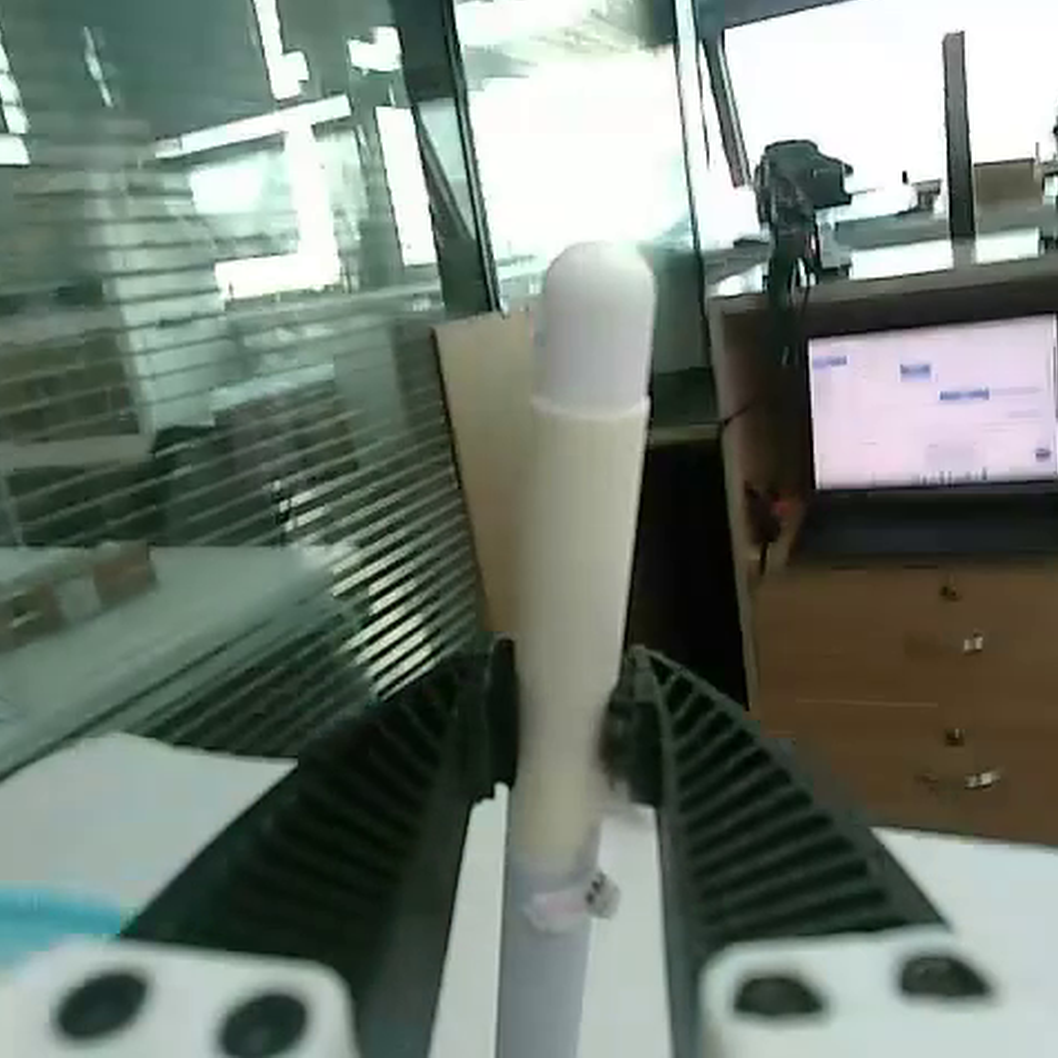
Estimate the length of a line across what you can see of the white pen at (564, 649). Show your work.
Real size ≈ 1.4 cm
Edge pixels: (515, 646), (621, 653)
Size in the image = √((621 − 515)² + (653 − 646)²) = 106 px
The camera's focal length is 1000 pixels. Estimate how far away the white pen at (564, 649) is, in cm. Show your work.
Depth = focal length × real size ÷ size in the image = 1000 × 1.4 ÷ 106 = 13.2 cm
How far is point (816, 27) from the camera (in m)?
2.093
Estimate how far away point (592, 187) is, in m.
1.661
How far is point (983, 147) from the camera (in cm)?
206.8
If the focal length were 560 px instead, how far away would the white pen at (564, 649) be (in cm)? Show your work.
Depth = focal length × real size ÷ size in the image = 560 × 1.4 ÷ 106 = 7.4 cm
